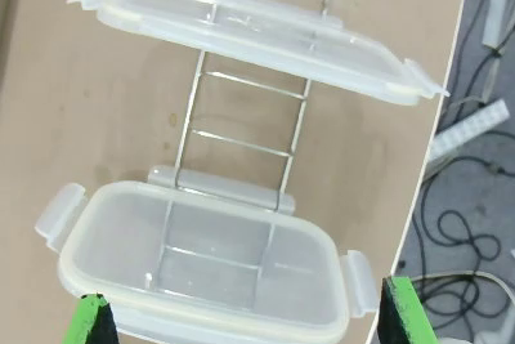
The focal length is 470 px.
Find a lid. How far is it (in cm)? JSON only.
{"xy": [173, 255], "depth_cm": 30.3}
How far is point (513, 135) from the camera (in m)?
1.331
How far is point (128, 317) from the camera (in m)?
0.251
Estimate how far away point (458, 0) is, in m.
0.371
